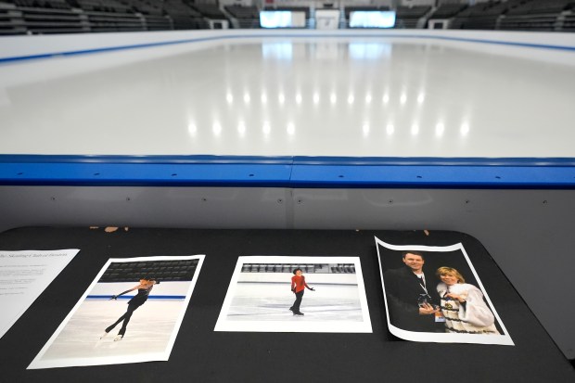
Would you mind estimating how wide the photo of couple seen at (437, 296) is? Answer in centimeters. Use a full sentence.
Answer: To fit around the photo of couple seen at (437, 296), the fingers should spread 18.8 centimeters.
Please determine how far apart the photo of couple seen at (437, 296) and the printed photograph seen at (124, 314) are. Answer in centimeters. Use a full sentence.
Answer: distance from the photo of couple seen at (437, 296) to the printed photograph seen at (124, 314) is roughly 55.7 centimeters
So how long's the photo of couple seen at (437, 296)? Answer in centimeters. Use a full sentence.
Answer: Along its longest axis, the photo of couple seen at (437, 296) measures 29.1 centimeters.
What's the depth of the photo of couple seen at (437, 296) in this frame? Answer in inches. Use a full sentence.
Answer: Looking through the camera, the photo of couple seen at (437, 296) is about 27.2 inches away.
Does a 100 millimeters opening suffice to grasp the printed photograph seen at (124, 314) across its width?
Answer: Nope.
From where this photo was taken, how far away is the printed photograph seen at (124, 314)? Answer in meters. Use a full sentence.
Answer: The printed photograph seen at (124, 314) appears at a camera distance of 0.674 meters.
